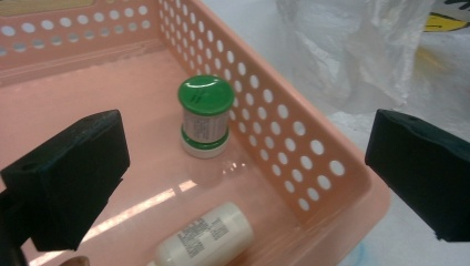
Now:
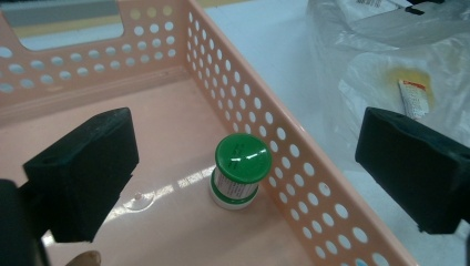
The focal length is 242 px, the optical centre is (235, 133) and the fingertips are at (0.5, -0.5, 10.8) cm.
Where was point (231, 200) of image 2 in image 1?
[201, 144]
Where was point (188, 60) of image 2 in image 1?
[163, 30]
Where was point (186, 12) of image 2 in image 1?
out of view
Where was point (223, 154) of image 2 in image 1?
[184, 89]
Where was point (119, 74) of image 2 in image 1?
[94, 46]
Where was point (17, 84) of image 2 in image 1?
out of view
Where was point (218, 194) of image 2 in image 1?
[188, 140]
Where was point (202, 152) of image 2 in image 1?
[176, 109]
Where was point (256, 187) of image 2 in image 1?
[226, 131]
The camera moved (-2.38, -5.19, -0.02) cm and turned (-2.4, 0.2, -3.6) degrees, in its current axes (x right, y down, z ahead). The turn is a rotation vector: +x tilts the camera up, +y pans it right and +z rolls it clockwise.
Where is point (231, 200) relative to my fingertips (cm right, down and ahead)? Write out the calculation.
In image 1: (201, 144)
Lens distortion: small
Corrected for the turn = (201, 144) rotated by (2.4, -0.2, 3.6) degrees = (200, 132)
Shift in y = 132 − 200 = -68 px
Pixels from centre = 132 − 133 = -1 px
Depth = (focal length × move down − pixels from centre × move ahead) / shift = (242 × (-5.19) − (-1) × (-0.02)) / (-68) = (-1255.98 − 0.02) / (-68) = -1256 / (-68) = 18.5 cm
Right of the camera = (x − centre x) × depth / focal length = (231 − 235) × 18.5 / 242 = -0.3 cm
Down from the camera = (y − centre y) × depth / focal length = (200 − 133) × 18.5 / 242 = 5.1 cm
Offset = (right, down, depth) − fingertips = (-0.3, 5.1, 18.5) − (0.5, -0.5, 10.8) = (-0.8, 5.6, 7.7) cm
Between the fingers? no
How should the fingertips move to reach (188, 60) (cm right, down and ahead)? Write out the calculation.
In image 1: (163, 30)
Lens distortion: small
Corrected for the turn = (163, 30) rotated by (2.4, -0.2, 3.6) degrees = (168, 13)
Shift in y = 13 − 60 = -47 px
Pixels from centre = 13 − 133 = -120 px
Depth = (focal length × move down − pixels from centre × move ahead) / shift = (242 × (-5.19) − (-120) × (-0.02)) / (-47) = (-1255.98 − 2.4) / (-47) = -1258.38 / (-47) = 26.8 cm
Right of the camera = (x − centre x) × depth / focal length = (188 − 235) × 26.8 / 242 = -5.2 cm
Down from the camera = (y − centre y) × depth / focal length = (60 − 133) × 26.8 / 242 = -8.1 cm
Offset = (right, down, depth) − fingertips = (-5.2, -8.1, 26.8) − (0.5, -0.5, 10.8) = (-5.7, -7.6, 16.0) cm
Between the fingers? no
